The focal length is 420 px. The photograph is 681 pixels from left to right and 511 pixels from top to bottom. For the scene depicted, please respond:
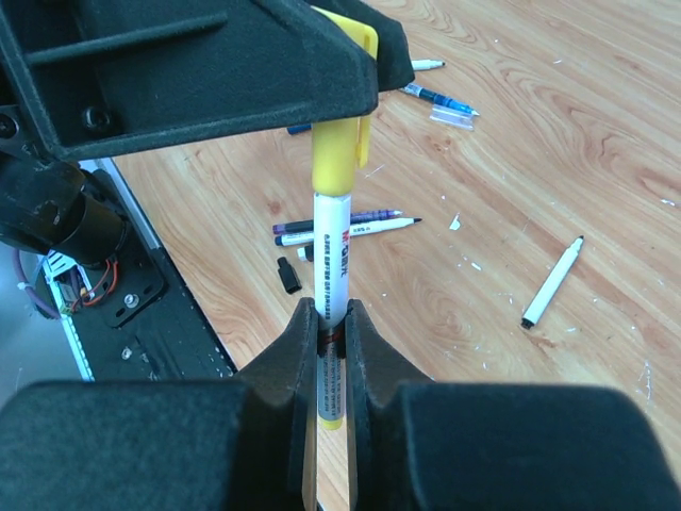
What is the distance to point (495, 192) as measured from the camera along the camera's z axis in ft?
1.172

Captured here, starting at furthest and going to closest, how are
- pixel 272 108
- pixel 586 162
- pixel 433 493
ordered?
pixel 586 162 > pixel 272 108 > pixel 433 493

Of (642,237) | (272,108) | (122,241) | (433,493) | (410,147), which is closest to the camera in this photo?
(433,493)

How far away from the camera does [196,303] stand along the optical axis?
39.9 centimetres

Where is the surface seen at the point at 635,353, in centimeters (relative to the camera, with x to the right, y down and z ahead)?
(20.8, 7.1, 28.6)

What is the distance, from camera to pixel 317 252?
0.112 m

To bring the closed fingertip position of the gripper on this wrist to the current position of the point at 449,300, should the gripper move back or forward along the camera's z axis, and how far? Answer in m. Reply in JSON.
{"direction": "forward", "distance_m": 0.185}

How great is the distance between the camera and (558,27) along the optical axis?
402mm

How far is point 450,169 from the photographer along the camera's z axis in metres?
0.376

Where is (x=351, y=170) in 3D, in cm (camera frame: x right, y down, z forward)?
(0.3, -1.9, 9.8)

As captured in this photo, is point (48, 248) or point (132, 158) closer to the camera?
point (48, 248)

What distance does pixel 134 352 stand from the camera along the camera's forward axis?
1.276ft

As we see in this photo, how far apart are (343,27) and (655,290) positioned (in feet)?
1.057

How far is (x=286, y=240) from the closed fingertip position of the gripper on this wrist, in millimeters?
240

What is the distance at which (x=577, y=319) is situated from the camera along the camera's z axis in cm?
30.4

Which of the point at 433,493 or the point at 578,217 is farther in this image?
the point at 578,217

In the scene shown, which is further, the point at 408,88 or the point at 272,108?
the point at 408,88

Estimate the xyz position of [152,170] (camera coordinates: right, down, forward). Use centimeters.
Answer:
(-21.4, -9.5, 47.7)

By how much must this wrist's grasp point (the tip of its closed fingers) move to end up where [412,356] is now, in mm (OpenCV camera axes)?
(65, 62, 177)

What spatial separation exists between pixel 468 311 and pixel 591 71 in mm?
253

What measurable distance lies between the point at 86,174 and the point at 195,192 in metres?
0.146

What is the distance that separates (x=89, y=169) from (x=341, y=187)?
0.518 meters

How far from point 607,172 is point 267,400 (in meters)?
0.384

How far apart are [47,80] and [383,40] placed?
0.254ft

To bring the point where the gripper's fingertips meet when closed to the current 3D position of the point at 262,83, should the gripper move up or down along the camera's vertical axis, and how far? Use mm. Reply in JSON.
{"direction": "up", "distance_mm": 55}

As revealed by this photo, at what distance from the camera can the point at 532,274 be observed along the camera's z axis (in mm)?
324

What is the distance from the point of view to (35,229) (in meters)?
0.333
